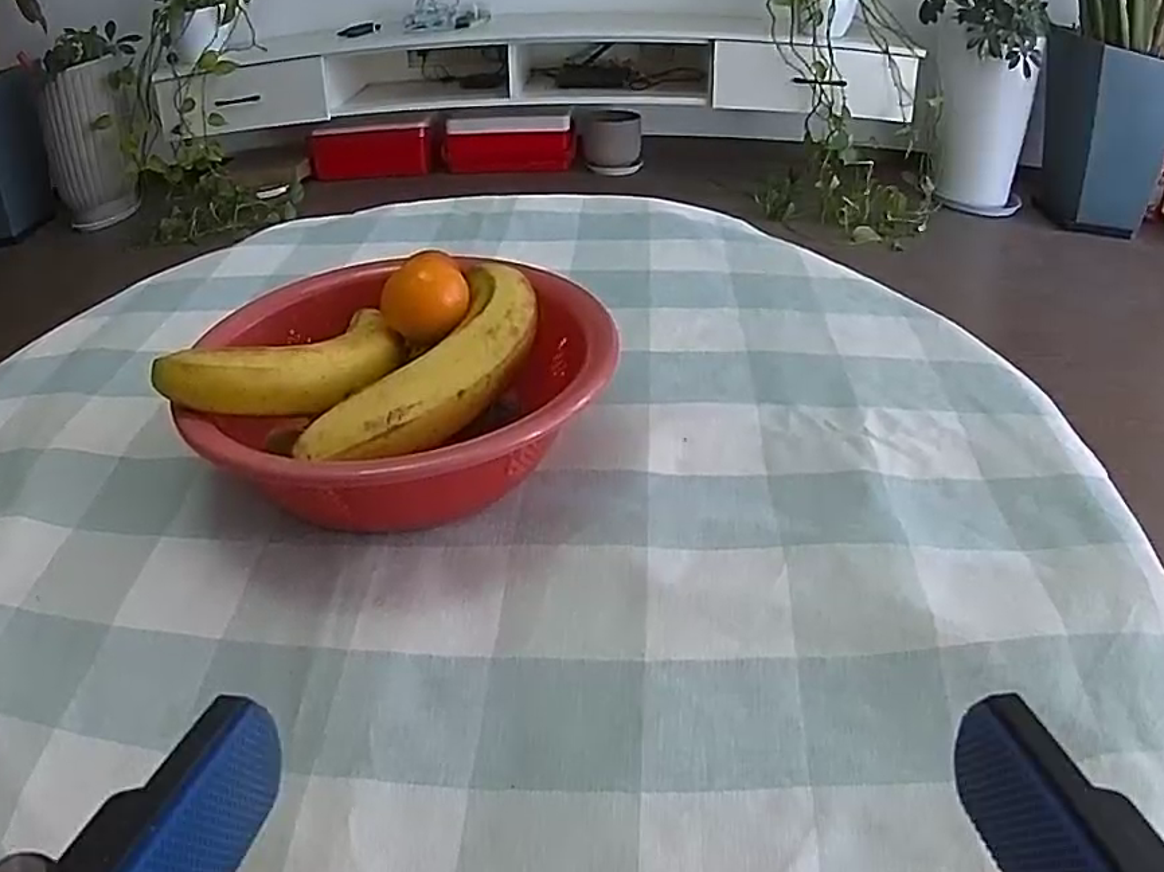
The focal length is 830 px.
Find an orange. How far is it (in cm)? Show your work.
Pixel: (428, 294)
Edges: (388, 324), (463, 271)
Apparent span = sqrt((463 - 388)**2 + (324 - 271)**2) = 92 px
Actual span ~ 4.1 cm
Depth = focal length * actual span / apparent span = 830 * 4.1 / 92 = 37.0 cm
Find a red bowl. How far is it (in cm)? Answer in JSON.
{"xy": [428, 488], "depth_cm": 29.8}
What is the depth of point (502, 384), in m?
0.349
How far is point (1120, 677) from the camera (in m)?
0.258
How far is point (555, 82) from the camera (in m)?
2.023
